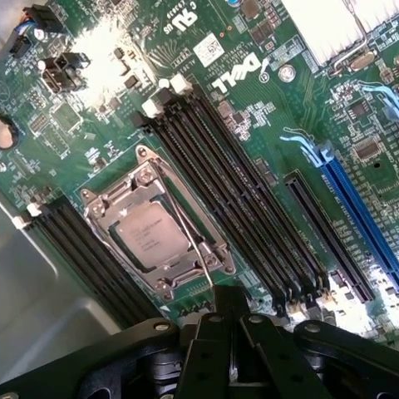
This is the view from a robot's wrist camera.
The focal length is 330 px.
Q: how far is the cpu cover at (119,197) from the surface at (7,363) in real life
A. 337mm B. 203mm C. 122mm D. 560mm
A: C
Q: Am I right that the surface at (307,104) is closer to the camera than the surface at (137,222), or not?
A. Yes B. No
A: A
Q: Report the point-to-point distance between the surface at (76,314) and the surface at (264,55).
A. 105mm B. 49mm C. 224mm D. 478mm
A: C
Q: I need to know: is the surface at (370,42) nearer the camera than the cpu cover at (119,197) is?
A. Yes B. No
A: A
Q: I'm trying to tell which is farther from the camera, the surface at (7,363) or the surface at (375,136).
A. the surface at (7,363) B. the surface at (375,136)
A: A
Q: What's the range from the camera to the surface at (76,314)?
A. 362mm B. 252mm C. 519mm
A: B
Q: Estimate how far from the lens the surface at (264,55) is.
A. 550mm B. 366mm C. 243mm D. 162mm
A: D
